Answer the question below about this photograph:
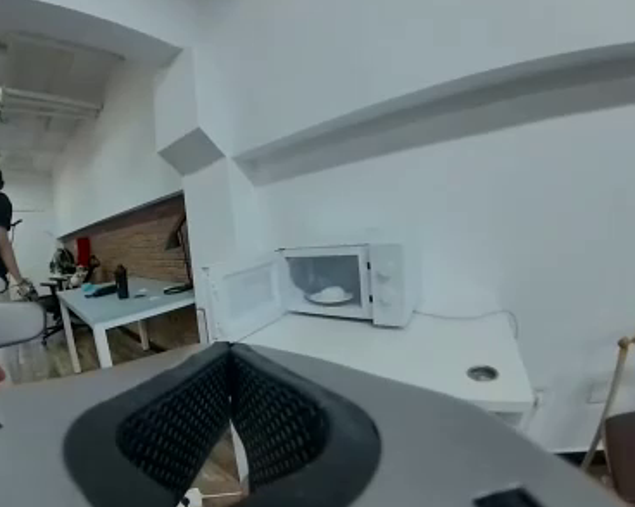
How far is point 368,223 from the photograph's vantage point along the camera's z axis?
1.094 m

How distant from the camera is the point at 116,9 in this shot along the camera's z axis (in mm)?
636

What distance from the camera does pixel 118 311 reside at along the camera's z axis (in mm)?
1151

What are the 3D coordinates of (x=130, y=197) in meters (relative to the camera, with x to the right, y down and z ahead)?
(-1.625, -0.464, 1.855)

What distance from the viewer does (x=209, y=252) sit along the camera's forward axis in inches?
52.36

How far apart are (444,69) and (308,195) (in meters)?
0.741

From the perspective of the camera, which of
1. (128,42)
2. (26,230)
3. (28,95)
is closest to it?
(128,42)

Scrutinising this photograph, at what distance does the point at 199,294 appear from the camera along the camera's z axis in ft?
4.626

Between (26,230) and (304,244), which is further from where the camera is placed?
(26,230)

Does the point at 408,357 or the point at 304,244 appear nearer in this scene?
the point at 408,357

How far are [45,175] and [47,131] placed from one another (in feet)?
7.321

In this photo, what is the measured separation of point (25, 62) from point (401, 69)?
349.7 cm

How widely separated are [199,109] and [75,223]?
12.364 ft

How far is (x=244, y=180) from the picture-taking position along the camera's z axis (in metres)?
1.268

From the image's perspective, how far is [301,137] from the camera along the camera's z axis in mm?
1077

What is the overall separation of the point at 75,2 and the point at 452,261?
1.888 meters

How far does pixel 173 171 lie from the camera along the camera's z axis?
149.8 centimetres

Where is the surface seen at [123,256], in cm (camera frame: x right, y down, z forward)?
(-210.6, 9.4, 236.1)

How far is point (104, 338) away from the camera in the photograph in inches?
41.16

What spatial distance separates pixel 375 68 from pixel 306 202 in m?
0.637

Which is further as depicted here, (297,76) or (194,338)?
(194,338)

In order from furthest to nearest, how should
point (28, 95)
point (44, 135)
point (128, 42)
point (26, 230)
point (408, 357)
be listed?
1. point (26, 230)
2. point (44, 135)
3. point (28, 95)
4. point (128, 42)
5. point (408, 357)

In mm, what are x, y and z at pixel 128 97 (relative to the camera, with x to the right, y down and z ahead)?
(-1701, -1456, 1718)
